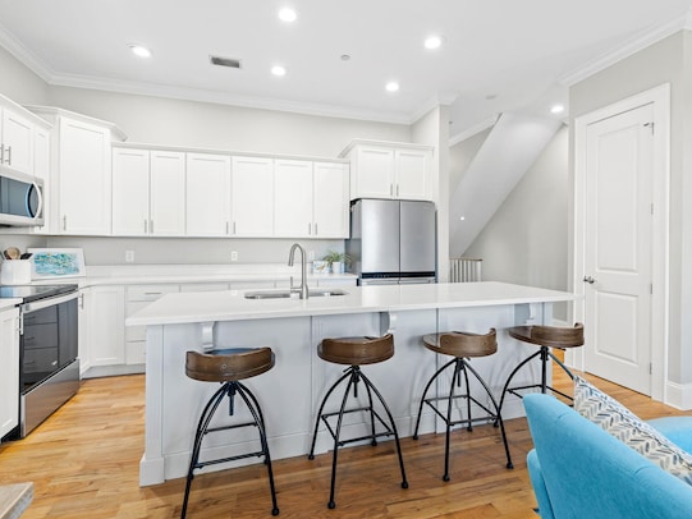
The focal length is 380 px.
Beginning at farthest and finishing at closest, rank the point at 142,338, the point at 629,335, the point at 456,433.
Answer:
1. the point at 142,338
2. the point at 629,335
3. the point at 456,433

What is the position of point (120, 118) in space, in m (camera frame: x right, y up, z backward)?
(-2.44, 1.54, -4.29)

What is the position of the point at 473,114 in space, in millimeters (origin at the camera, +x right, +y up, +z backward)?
(1726, 1952, -5103)

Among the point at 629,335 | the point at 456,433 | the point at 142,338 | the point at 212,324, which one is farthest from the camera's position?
the point at 142,338

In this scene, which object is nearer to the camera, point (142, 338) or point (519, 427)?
point (519, 427)

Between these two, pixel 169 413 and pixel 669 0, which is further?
pixel 669 0

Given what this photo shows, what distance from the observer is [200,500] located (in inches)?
74.6

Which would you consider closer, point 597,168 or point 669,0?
point 669,0

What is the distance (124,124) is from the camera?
4.30 meters

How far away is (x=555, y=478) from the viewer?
3.10 feet

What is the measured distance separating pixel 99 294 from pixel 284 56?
282cm

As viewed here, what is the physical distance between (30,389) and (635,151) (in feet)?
16.1

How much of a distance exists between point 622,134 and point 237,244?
13.4ft

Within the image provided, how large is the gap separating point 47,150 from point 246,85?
6.44ft

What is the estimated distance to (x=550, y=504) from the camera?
3.46 feet

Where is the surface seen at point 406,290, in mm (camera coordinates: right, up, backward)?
(442, -230, -2788)

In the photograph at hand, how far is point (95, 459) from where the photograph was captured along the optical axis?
90.4 inches

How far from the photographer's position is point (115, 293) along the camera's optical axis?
3.76 m

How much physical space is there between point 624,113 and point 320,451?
367 cm

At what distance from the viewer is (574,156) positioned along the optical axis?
12.2 feet

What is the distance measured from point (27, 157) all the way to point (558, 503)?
4202 millimetres

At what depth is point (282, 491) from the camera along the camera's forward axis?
1.95 m

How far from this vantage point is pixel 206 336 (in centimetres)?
203
